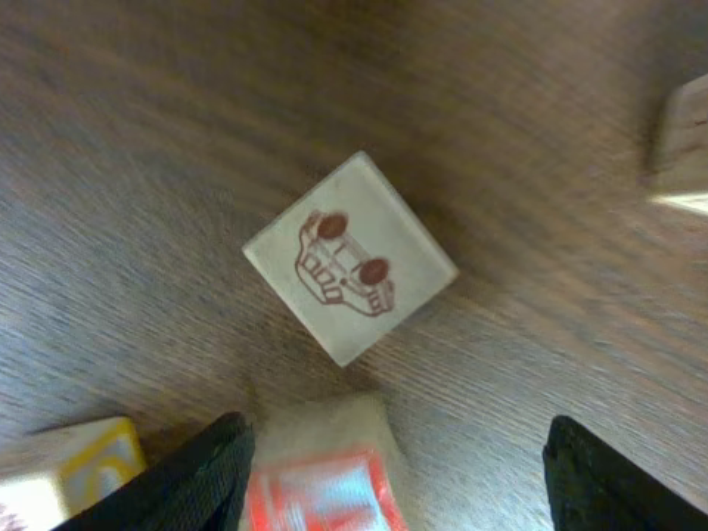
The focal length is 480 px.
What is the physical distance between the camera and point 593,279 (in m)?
0.12

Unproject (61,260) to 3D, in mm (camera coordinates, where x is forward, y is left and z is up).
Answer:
(128, 74, 1)

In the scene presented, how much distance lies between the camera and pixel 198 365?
128mm

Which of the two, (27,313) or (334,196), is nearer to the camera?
(334,196)

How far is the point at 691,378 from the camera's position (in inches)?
4.78

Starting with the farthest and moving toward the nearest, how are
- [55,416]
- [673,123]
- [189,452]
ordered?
[55,416] > [673,123] > [189,452]

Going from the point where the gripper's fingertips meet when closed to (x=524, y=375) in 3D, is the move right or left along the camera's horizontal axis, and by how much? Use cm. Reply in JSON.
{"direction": "right", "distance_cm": 3.7}

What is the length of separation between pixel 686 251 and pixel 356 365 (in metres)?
0.09

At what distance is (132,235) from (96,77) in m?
0.04

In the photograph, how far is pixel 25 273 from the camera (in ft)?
0.42

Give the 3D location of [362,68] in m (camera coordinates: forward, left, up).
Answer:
(0.119, -0.002, 0.049)

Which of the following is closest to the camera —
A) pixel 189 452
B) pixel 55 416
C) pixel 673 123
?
pixel 189 452

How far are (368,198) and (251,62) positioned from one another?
5.6 cm

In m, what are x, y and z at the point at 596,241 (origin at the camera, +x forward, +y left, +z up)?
(0.120, -0.063, 0.006)

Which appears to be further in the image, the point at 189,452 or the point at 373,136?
the point at 373,136

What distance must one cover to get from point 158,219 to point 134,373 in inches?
1.61

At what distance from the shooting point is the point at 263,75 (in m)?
0.12

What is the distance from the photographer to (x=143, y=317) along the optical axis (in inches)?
5.04

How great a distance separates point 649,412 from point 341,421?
83 millimetres

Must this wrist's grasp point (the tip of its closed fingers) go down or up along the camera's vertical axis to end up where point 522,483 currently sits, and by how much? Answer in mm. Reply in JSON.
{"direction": "down", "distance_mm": 25}

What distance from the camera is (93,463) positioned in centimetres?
11.2

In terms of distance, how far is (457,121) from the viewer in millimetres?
119

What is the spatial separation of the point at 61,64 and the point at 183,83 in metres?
0.03

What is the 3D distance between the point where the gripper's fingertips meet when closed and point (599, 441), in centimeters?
3.8

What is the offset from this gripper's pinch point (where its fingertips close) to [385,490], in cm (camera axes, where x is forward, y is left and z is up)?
(0.2, 0.2, -1.1)

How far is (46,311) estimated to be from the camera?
0.13 meters

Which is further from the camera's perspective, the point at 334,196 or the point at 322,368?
the point at 322,368
